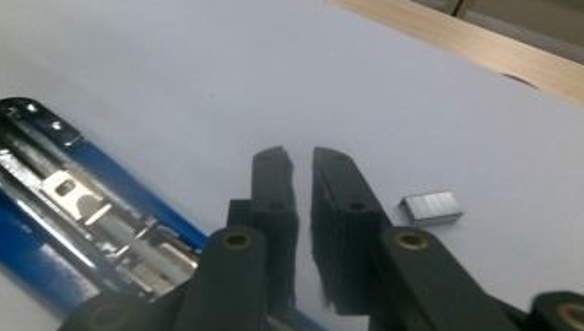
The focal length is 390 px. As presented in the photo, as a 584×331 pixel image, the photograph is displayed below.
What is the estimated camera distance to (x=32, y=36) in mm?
215

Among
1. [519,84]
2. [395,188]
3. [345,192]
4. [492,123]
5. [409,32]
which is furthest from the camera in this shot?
[409,32]

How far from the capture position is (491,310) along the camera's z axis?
0.181ft

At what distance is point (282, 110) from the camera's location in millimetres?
208

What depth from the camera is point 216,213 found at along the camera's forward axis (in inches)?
6.36

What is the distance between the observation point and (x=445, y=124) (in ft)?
0.725

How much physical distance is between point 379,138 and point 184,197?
0.105 m

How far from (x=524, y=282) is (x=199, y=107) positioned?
0.168 m

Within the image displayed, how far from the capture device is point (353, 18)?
281mm

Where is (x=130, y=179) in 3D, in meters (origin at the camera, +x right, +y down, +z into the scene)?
(-0.065, 0.006, 0.151)

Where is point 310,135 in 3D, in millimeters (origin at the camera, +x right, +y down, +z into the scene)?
(9, -16, 199)

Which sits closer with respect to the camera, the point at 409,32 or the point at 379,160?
the point at 379,160

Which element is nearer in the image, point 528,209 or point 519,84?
point 528,209

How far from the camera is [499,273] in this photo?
0.166m

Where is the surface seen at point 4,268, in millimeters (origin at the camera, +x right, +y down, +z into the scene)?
(-104, 37, 132)

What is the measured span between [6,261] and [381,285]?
0.126 meters

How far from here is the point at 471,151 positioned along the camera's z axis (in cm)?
21.0

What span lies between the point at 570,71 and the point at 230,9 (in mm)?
271

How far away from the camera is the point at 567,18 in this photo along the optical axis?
1198 millimetres

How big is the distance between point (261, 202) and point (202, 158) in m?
0.107

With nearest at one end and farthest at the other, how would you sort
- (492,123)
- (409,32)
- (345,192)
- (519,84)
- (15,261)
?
(345,192) → (15,261) → (492,123) → (519,84) → (409,32)

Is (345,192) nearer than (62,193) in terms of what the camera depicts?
Yes

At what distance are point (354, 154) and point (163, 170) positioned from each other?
93 millimetres
